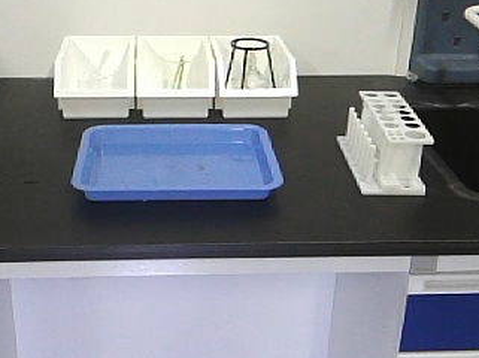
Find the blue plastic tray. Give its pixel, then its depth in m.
(112, 161), 1.283 m
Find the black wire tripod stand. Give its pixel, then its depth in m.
(245, 45), 1.588 m
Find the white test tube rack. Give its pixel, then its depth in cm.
(381, 145), 116.6 cm
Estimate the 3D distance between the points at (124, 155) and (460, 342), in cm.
62.8
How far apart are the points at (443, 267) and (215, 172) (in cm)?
38.7
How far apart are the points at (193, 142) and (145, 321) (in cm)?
41.8
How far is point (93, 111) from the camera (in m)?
1.438
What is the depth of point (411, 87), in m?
1.641
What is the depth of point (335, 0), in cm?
161.8
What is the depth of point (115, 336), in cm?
153.9
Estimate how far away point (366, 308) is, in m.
1.304
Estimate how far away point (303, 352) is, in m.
1.578
